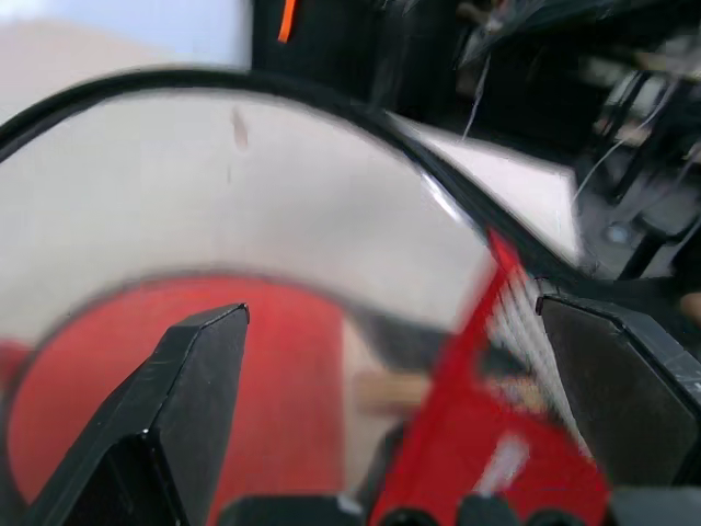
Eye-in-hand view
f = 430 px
Camera distance of the point at (213,354)? I'd estimate 8.1 cm.
The point at (130,446): more than 10 cm from the lens or not? no
What's the distance from my viewpoint to the point at (190,493)? Estimated at 6.6 cm.
Report the depth value at the point at (611,403). The depth is 7.7 cm.
I'd like the distance from the camera to the point at (160,416). Roughly 6.0 cm.
